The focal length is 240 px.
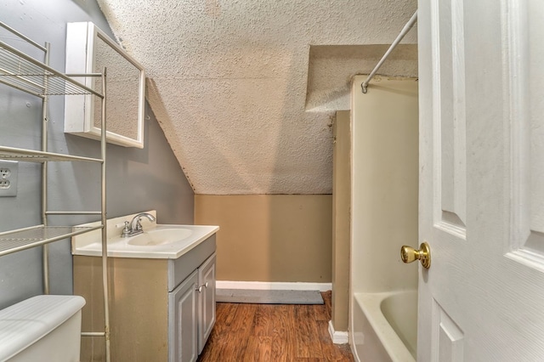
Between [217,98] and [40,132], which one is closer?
[40,132]

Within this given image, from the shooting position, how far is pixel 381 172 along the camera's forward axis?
5.09ft

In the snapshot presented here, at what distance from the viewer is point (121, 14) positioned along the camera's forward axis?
1.31 metres

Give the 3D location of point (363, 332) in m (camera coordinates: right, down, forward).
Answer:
(0.52, 0.87, 1.36)

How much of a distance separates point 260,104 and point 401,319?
1.69m

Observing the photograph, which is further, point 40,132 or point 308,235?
point 308,235

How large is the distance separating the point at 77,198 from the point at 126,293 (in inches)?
19.9

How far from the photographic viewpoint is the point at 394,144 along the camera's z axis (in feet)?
5.07

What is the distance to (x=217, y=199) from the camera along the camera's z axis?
8.25 feet

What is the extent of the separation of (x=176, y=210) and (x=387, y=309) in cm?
176

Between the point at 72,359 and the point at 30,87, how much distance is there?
1023 mm

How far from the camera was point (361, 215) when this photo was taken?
156 centimetres

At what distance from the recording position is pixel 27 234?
2.83 ft

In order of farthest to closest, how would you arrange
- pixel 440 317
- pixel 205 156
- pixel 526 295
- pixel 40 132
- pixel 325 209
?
pixel 325 209, pixel 205 156, pixel 40 132, pixel 440 317, pixel 526 295

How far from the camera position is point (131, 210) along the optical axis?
1.50 meters

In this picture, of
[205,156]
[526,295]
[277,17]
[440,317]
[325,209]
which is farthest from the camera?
[325,209]

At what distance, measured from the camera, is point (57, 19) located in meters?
1.03

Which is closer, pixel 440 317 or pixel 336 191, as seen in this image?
pixel 440 317

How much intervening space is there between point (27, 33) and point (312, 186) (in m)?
2.07

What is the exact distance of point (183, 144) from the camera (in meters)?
1.98

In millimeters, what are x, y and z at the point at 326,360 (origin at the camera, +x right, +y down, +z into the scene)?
(349, 1144, 1509)

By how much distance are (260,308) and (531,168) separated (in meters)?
2.15

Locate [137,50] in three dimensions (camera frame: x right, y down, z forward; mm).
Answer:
(-828, -802, 1456)
